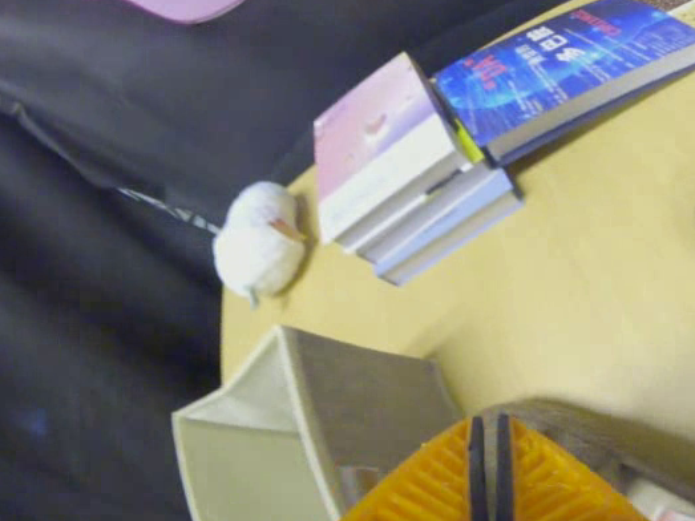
Prompt: Is the table at [643, 301] in front of the spot at [273, 435], as seen from the camera? Answer yes or no.
Response: Yes

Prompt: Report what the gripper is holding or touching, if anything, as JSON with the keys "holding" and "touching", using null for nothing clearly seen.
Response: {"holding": null, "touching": null}

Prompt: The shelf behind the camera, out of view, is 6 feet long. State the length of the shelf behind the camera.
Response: The shelf behind the camera is 6 feet long.

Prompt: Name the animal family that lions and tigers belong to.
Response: The cat family (Felidae)

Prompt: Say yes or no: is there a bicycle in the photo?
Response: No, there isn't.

Prompt: what is distance of the white plush toy at [258, 242] to the camera
Answer in cm. A rough figure will do.
Response: I'd say 57 cm.

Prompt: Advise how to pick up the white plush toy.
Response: Close the gripper gently around its soft body and lift it without squeezing hard.

Prompt: which one closer to camera, the surface at [181, 204] or the spot at [570, 69]?
Response: The spot at [570, 69].

